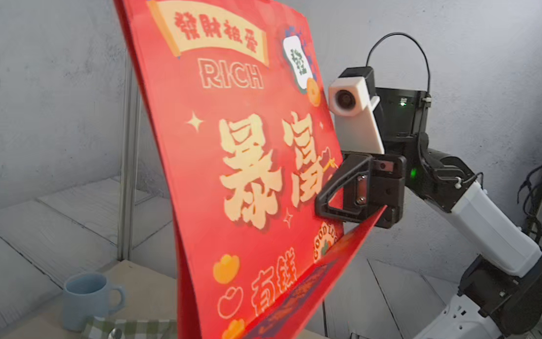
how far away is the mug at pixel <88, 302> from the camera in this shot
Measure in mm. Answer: 685mm.
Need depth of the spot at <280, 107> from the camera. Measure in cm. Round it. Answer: 25cm.
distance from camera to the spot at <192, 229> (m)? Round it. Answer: 0.17m.
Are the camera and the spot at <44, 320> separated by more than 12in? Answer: Yep.
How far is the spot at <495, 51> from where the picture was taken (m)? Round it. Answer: 0.68m.
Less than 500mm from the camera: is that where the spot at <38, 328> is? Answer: Nope.
